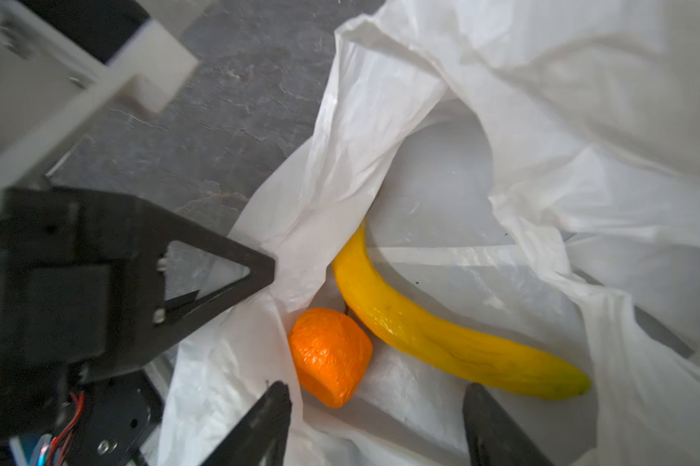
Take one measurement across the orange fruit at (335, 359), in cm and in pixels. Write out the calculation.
Physical span ≈ 5.2 cm
Edges: (291, 329), (362, 377)
Apparent span = √((362 - 291)² + (377 - 329)²) = 86 px
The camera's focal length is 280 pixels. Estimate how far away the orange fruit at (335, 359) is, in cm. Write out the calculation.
Distance = focal length · physical span / apparent span = 280 · 5.2 / 86 = 16.9 cm
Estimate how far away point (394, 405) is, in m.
0.18
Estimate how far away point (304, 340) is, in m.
0.17
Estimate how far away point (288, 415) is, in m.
0.09
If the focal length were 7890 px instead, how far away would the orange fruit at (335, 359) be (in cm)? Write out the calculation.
Distance = focal length · physical span / apparent span = 7890 · 5.2 / 86 = 477.1 cm
